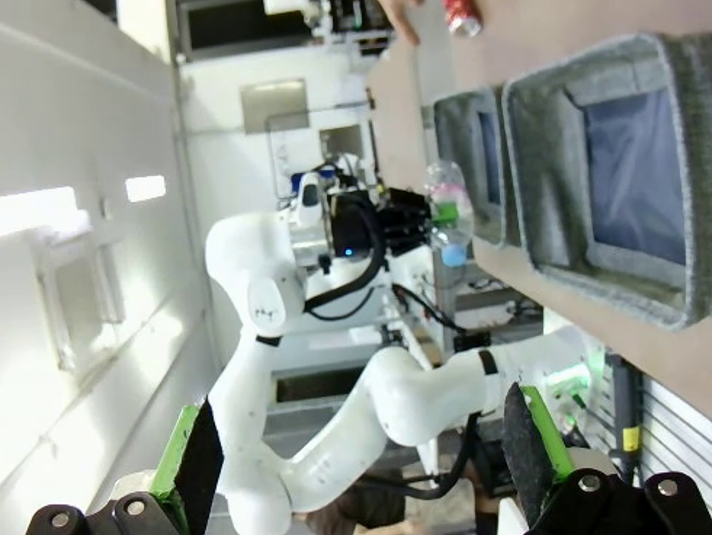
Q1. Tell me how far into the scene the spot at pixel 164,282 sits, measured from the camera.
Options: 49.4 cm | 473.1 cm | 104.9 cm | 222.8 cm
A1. 473.1 cm

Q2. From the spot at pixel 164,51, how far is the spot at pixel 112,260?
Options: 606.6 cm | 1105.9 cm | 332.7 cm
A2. 332.7 cm

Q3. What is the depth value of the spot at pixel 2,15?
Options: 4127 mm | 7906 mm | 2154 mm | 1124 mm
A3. 2154 mm

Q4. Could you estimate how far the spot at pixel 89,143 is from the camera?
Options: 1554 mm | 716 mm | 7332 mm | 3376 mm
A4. 3376 mm

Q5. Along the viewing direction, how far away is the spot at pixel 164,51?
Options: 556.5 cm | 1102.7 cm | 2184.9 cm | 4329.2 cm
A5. 556.5 cm

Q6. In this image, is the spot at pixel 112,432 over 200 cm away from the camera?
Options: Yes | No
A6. Yes

